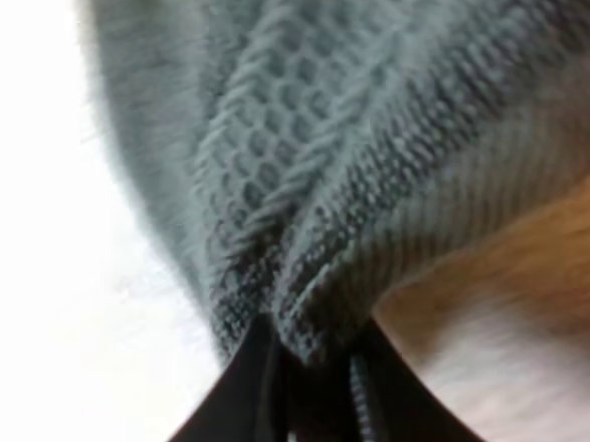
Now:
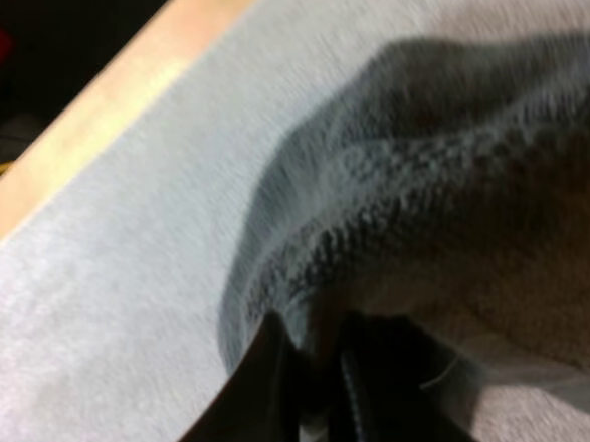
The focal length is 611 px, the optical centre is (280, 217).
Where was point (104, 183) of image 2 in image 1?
out of view
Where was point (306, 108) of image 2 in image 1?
out of view
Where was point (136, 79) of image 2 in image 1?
out of view
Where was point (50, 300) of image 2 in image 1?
out of view
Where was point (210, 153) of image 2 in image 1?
out of view
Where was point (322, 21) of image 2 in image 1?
out of view
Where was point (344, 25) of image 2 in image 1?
out of view
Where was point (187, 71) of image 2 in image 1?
out of view
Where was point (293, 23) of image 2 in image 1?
out of view
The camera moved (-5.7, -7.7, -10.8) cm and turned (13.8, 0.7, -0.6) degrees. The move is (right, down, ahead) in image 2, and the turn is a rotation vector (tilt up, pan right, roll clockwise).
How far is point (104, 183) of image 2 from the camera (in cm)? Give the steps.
In image 1: out of view, so can't triangulate
Depth ≈ 45.1 cm
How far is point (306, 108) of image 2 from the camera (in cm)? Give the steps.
In image 1: out of view, so can't triangulate
Depth ≈ 34.3 cm
